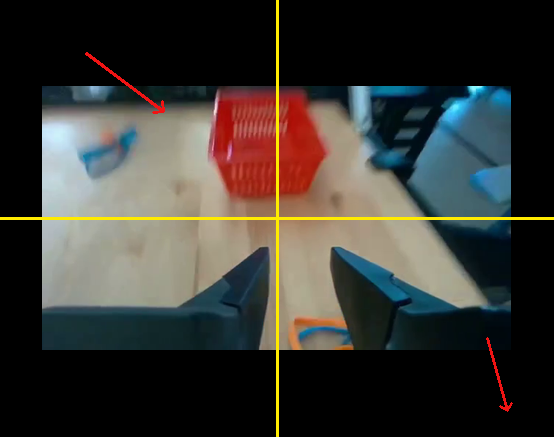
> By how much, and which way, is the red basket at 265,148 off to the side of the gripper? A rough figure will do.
Left by 3 cm
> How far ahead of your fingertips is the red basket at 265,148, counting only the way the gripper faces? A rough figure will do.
~24 cm
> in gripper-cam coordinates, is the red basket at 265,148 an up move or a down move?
Up
